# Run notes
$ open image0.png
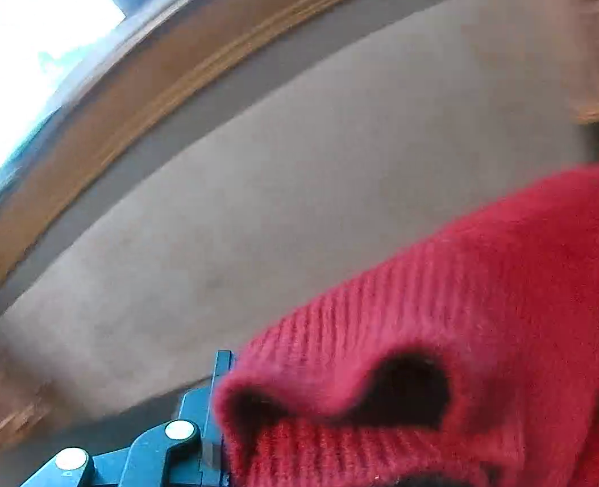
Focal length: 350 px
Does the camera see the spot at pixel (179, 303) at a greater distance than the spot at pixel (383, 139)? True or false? true
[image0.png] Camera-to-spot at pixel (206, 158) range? roughly 54.7 cm
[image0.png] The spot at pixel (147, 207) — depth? roughly 57.4 cm
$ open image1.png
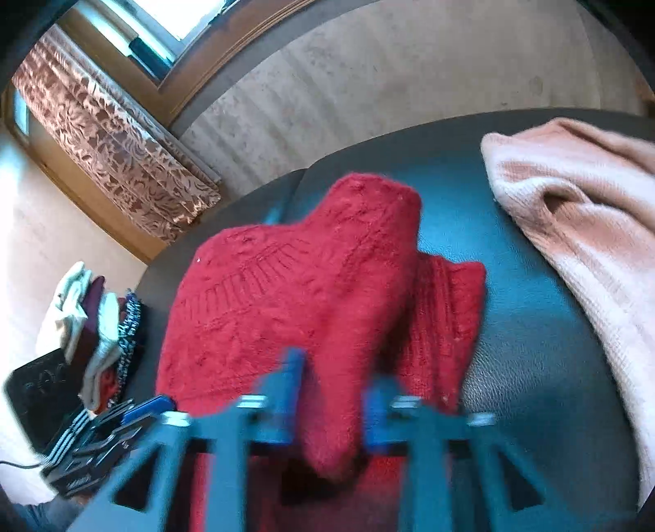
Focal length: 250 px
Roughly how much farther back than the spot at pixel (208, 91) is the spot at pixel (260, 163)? roughly 19.1 cm
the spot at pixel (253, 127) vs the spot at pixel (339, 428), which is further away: the spot at pixel (253, 127)
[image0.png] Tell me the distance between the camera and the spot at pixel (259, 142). roughly 53.7 cm
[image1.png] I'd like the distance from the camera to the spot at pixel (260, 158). roughly 66.2 cm
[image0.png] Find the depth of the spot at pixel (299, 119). roughly 52.0 cm
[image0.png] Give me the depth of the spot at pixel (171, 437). roughly 7.1 cm
